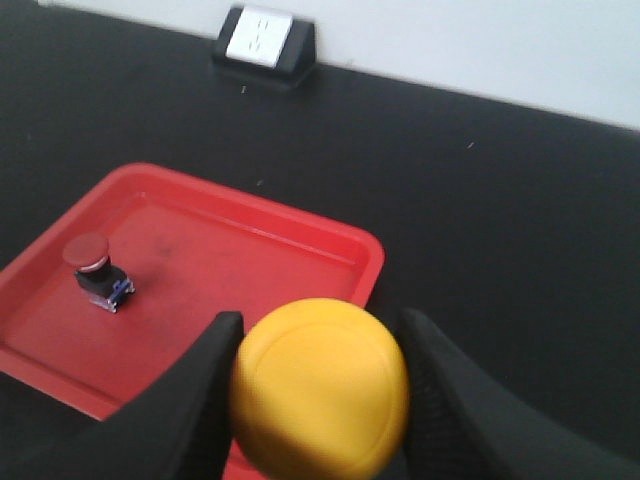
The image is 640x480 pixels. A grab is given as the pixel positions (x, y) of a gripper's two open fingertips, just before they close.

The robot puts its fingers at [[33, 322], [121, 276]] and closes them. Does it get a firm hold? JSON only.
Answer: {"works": false, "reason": "slips"}

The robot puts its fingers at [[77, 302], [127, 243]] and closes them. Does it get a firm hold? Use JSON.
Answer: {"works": true}

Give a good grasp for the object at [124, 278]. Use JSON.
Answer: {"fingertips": [[63, 284], [128, 254]]}

